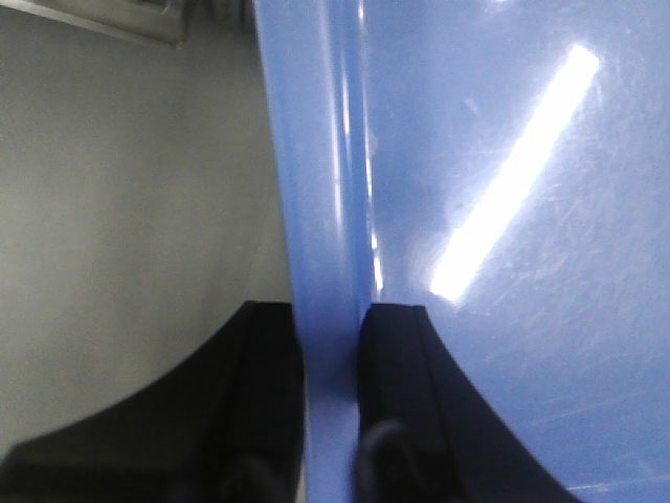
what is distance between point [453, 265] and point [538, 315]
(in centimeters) 3 centimeters
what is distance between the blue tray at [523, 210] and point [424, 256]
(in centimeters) 3 centimeters
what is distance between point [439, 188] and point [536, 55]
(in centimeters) 4 centimeters
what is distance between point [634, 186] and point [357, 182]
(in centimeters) 8 centimeters
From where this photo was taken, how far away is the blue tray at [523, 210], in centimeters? 15 centimeters
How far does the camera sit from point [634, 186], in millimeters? 150 millimeters
